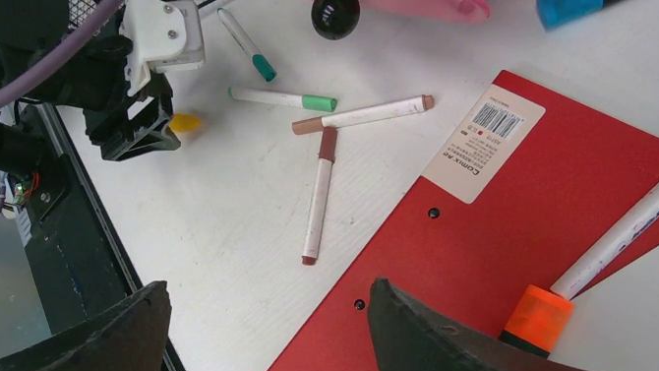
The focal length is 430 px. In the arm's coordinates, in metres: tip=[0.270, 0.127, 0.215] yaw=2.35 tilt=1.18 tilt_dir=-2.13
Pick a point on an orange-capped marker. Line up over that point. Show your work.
Orange-capped marker: at (538, 317)
Spot straight below the gripper: (402, 317)
Error right in the image ≈ 0.087 m
Error up in the image ≈ -0.004 m
Image right, in the arm's axes = (cos(yaw), sin(yaw)) = (cos(2.35), sin(2.35)) = (-0.703, 0.711)
Image up, in the arm's axes = (-sin(yaw), cos(yaw)) = (-0.711, -0.703)
Move = error right × image right + error up × image up = 0.087 × (-0.703, 0.711) + (-0.004) × (-0.711, -0.703) = (-0.058, 0.065) m
Target = tip + move = (0.270, 0.127) + (-0.058, 0.065) = (0.212, 0.192) m
Distance to move = √((-0.058)² + 0.065²) = 0.087 m
Lined up before the move (within 0.02 m)? 0.087 ≥ 0.02, so no
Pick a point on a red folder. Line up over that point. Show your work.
Red folder: at (483, 247)
Spot straight below the gripper: (402, 317)
Error right in the image ≈ 0.061 m
Error up in the image ≈ 0.044 m
Image right, in the arm's axes = (cos(yaw), sin(yaw)) = (cos(2.35), sin(2.35)) = (-0.703, 0.711)
Image up, in the arm's axes = (-sin(yaw), cos(yaw)) = (-0.711, -0.703)
Move = error right × image right + error up × image up = 0.061 × (-0.703, 0.711) + 0.044 × (-0.711, -0.703) = (-0.074, 0.012) m
Target = tip + move = (0.270, 0.127) + (-0.074, 0.012) = (0.196, 0.139) m
Distance to move = √((-0.074)² + 0.012²) = 0.075 m
Lined up before the move (within 0.02 m)? 0.075 ≥ 0.02, so no
